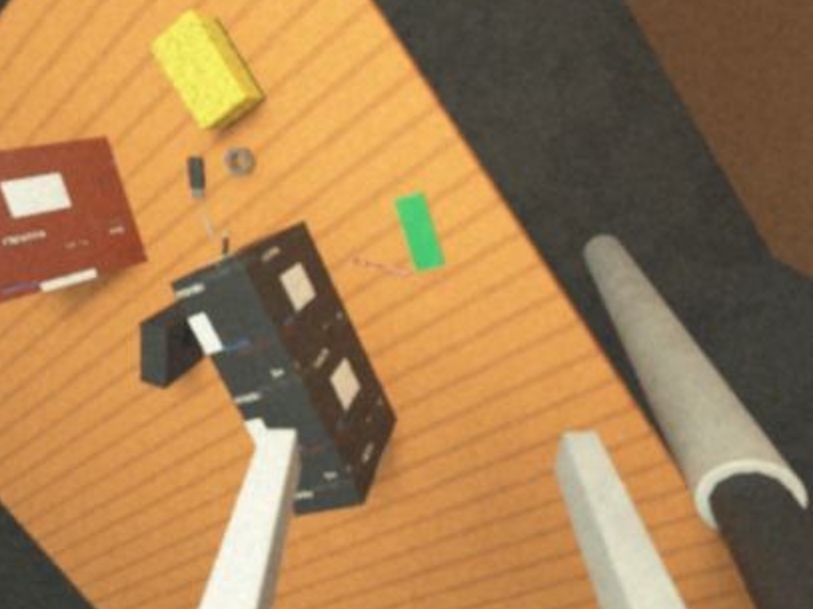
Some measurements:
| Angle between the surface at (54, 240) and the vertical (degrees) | 36 |
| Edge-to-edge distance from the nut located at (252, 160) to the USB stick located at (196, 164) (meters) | 0.030 |
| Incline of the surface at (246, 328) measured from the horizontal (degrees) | 0 |
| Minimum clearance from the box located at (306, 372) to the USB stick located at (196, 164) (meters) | 0.064 |
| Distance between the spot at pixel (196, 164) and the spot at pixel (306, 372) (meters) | 0.245 |
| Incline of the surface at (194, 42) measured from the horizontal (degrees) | 1 |
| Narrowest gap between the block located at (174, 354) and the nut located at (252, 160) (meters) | 0.162 |
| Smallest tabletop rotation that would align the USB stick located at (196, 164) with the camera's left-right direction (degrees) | 86 |
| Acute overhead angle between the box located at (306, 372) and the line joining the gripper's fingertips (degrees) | 66 |
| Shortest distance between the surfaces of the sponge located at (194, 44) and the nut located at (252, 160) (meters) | 0.020 |
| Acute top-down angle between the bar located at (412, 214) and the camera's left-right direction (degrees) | 72 |
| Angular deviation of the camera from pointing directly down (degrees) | 26 |
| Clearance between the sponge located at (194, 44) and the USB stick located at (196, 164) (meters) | 0.041 |
